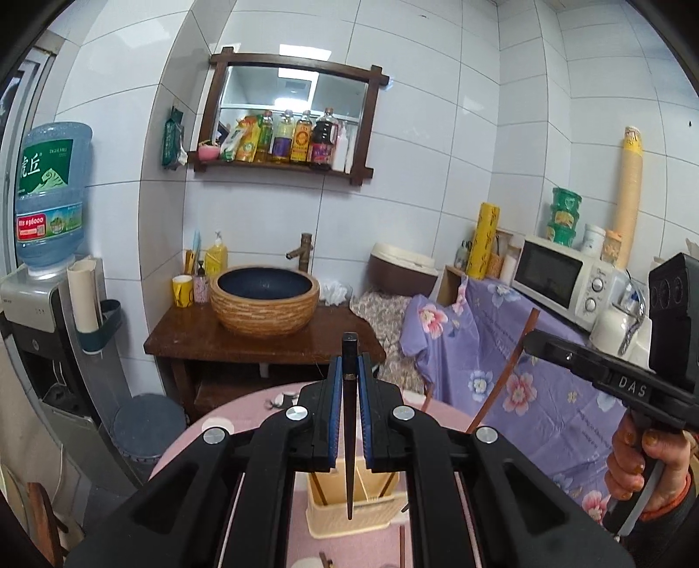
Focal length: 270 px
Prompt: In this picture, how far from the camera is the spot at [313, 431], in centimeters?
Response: 7 cm

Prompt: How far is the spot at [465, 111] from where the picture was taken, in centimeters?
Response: 106 cm

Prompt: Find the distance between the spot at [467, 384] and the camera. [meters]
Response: 0.96 m

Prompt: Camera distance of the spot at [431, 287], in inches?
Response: 44 in

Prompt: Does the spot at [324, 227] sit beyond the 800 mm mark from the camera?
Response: Yes

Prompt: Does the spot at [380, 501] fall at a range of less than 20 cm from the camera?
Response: No

